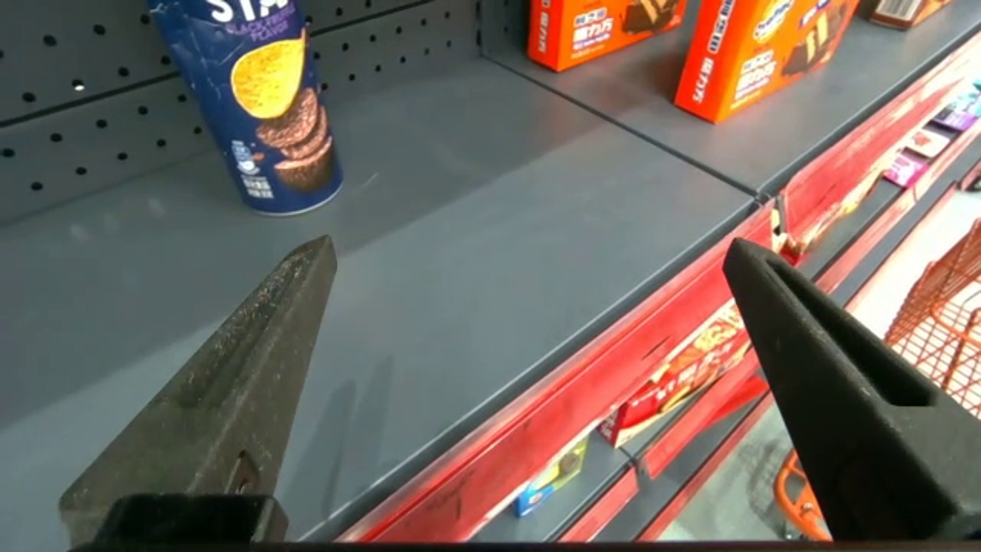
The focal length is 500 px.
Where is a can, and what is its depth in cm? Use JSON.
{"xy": [236, 39], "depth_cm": 24.4}
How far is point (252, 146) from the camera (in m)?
0.287
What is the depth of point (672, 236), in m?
0.298
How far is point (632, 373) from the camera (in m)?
0.269
